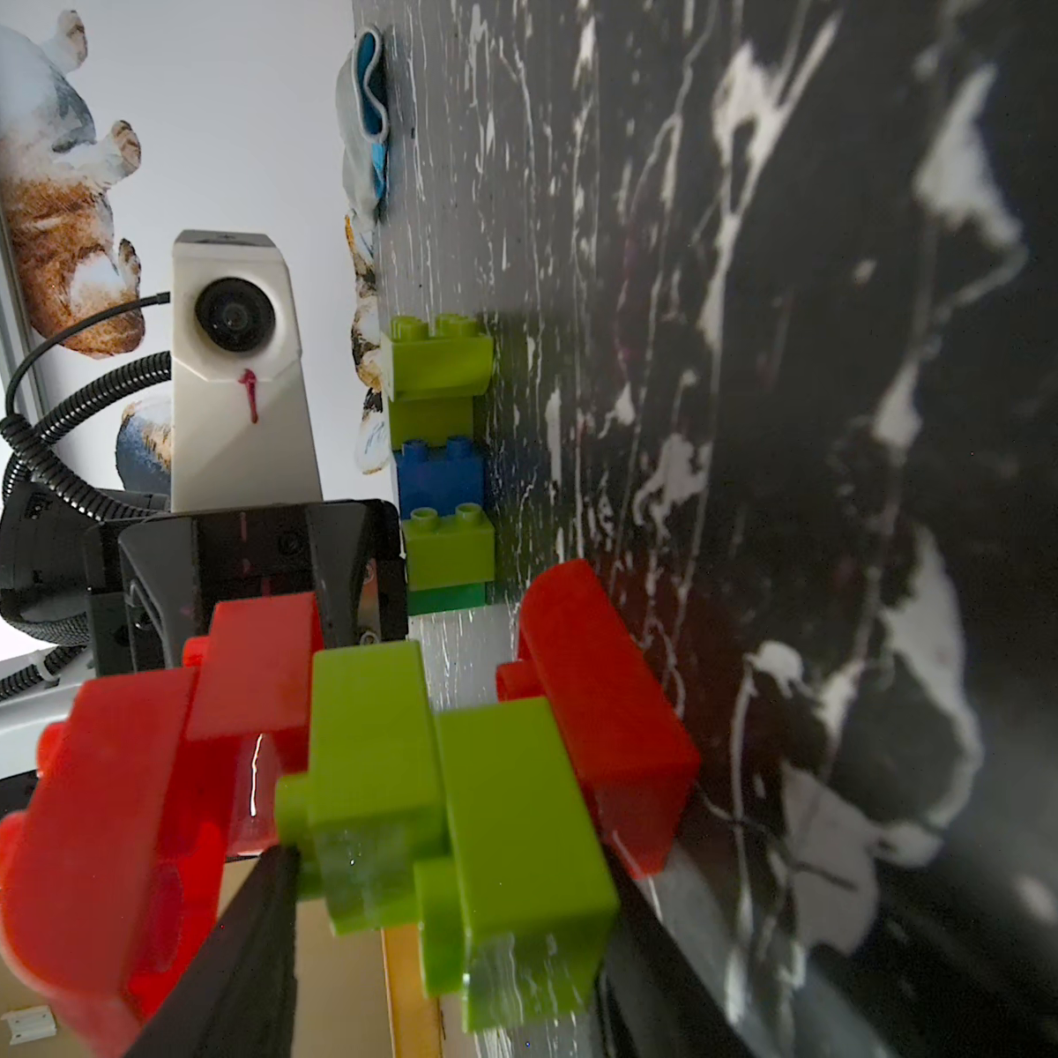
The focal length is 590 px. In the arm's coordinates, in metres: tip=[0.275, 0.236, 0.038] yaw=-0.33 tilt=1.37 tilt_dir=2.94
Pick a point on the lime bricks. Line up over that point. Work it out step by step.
Lime bricks: pixel (506, 823)
Going straight down, the gripper lands at: (452, 876)
Offset right in the picture ≈ 0.008 m
Offset up in the picture ≈ 0.025 m
Picture right, in the arm's axes = (cos(yaw), sin(yaw)) = (cos(-0.33), sin(-0.33)) = (0.946, -0.324)
Picture up, in the arm's axes = (-sin(yaw), cos(yaw)) = (0.324, 0.946)
Move = offset right · picture right + offset up · picture up = 0.008 · (0.946, -0.324) + 0.025 · (0.324, 0.946) = (0.016, 0.021) m
Goal = tip + move = (0.275, 0.236) + (0.016, 0.021) = (0.291, 0.257) m
Length of the move = √(0.016² + 0.021²) = 0.026 m
Lined up before the move (within 0.02 m)? 0.026 ≥ 0.02, so no
